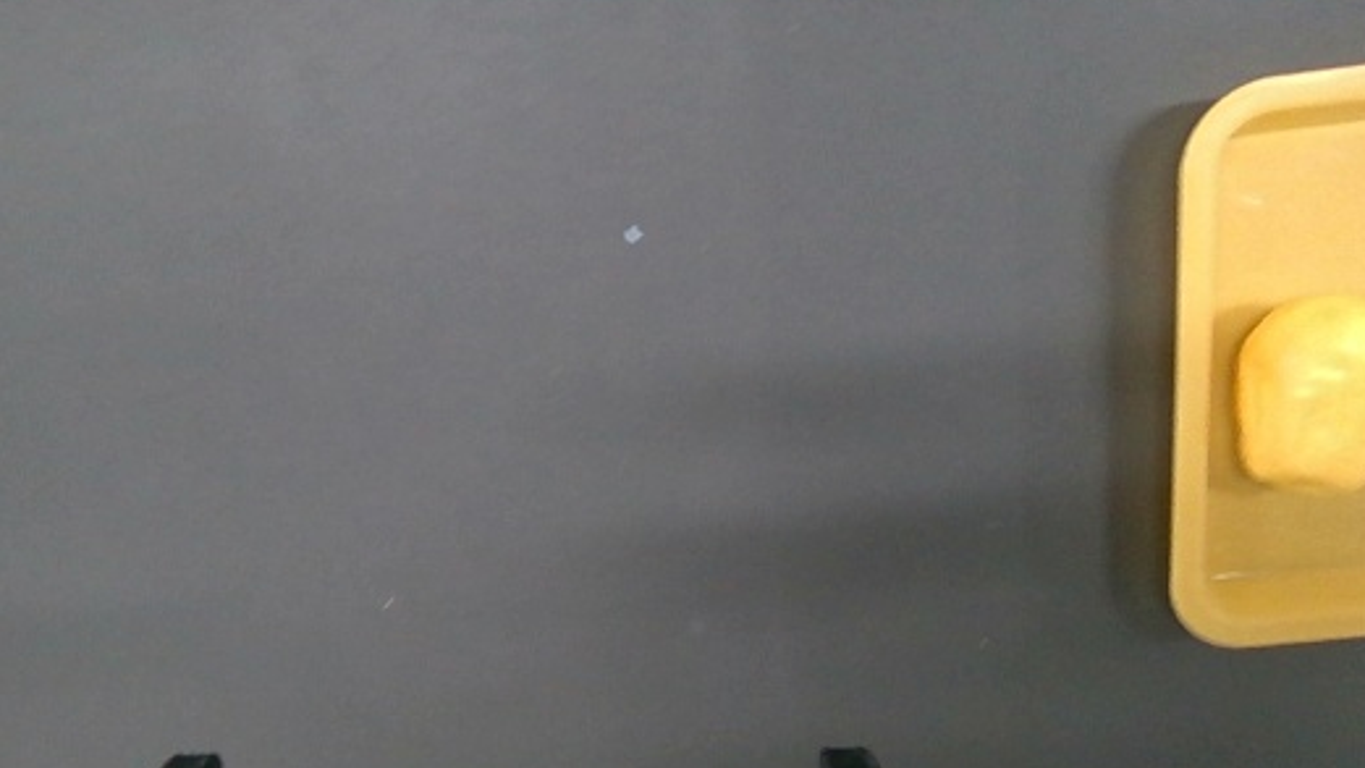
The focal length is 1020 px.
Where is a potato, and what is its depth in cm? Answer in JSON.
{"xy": [1316, 391], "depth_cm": 44.2}
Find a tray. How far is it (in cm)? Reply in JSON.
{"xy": [1211, 318], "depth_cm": 45.5}
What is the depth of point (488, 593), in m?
0.530
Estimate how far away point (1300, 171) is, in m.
0.458
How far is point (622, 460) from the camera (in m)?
0.508
